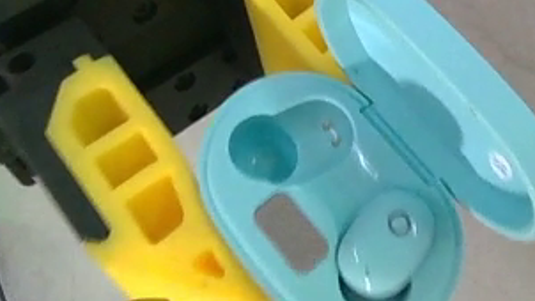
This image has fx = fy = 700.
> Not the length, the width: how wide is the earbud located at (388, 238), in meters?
0.015 m
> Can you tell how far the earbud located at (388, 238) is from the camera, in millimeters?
130 mm
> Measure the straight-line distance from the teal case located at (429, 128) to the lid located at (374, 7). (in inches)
1.4 in
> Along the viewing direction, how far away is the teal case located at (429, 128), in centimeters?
14.4 cm
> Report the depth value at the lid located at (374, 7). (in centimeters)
11.9 cm
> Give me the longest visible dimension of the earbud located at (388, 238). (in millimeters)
21 mm
